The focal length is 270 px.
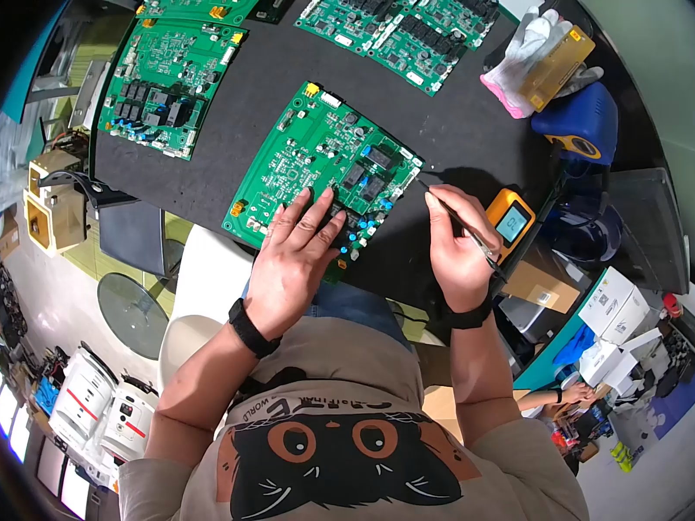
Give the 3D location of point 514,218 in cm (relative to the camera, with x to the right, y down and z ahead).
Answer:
(22.8, -6.0, 31.4)

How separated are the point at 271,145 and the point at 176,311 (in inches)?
33.41

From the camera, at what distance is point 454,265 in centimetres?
24.3

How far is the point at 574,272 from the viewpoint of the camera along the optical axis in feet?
2.24

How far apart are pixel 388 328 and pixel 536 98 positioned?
0.43 meters

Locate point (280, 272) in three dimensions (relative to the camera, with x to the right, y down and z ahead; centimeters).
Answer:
(-6.8, 1.2, 26.4)

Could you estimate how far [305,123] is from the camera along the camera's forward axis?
268mm

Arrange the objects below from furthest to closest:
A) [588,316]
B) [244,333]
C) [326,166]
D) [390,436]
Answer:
[588,316], [326,166], [244,333], [390,436]

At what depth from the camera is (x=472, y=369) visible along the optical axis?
286 mm

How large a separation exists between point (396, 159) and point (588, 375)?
3.606ft

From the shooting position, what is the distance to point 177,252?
3.982 feet

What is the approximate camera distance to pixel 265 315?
0.872 ft

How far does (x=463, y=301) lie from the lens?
9.88 inches

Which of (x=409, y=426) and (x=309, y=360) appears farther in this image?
(x=309, y=360)

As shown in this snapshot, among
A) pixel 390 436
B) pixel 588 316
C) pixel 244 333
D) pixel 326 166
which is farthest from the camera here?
pixel 588 316

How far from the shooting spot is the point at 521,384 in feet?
2.39

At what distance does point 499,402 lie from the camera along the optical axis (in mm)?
284

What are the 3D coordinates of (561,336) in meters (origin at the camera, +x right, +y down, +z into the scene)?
(0.706, 0.255, 0.649)

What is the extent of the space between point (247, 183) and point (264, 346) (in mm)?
187

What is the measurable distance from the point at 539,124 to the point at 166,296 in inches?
61.67

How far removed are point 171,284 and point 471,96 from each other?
1.48m

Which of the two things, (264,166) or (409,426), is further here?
(264,166)

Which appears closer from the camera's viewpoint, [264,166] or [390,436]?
[390,436]
